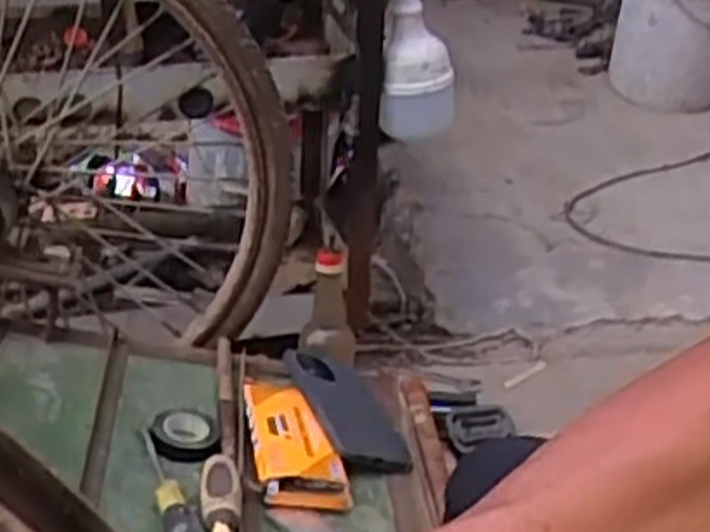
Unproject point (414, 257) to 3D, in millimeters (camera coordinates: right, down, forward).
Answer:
(113, -17, 1916)

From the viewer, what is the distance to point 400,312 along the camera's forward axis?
184.5cm

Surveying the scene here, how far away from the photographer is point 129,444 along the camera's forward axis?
2.920ft

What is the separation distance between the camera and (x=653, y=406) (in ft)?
1.44

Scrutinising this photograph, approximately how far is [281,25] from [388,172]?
0.52 meters

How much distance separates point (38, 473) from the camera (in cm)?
32.4

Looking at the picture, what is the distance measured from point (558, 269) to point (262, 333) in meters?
0.66

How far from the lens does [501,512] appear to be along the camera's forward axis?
0.44m

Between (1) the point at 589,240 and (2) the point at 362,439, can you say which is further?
(1) the point at 589,240

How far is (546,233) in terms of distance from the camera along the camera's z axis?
2.03 meters

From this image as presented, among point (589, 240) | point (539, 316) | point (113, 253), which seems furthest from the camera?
point (589, 240)

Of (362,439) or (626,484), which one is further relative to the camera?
(362,439)

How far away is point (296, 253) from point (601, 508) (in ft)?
4.72

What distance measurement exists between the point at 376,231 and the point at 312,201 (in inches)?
9.22

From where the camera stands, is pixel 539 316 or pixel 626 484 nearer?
pixel 626 484

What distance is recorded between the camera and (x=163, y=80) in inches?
51.40

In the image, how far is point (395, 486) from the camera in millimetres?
923

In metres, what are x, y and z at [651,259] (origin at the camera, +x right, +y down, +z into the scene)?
(0.593, -0.014, 2.008)

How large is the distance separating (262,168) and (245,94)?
83mm

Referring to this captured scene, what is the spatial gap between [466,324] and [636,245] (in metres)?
0.48

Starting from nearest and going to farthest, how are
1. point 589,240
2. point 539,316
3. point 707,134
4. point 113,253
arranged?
point 113,253 → point 539,316 → point 589,240 → point 707,134

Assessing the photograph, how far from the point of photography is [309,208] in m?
1.85

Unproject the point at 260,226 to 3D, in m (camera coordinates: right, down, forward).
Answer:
(-0.099, -0.042, 1.070)
